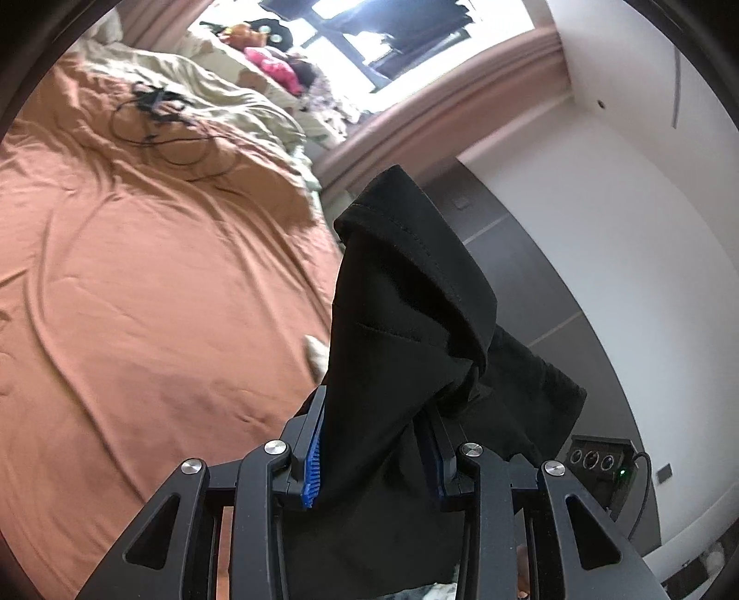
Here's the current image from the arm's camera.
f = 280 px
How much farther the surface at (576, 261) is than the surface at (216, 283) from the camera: 69.7 centimetres.
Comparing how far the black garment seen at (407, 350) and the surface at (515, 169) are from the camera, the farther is the surface at (515, 169).
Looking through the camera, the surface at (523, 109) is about 135.3 centimetres away.
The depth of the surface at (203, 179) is 55.4 centimetres.
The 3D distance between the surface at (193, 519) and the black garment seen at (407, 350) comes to 7.8 centimetres.
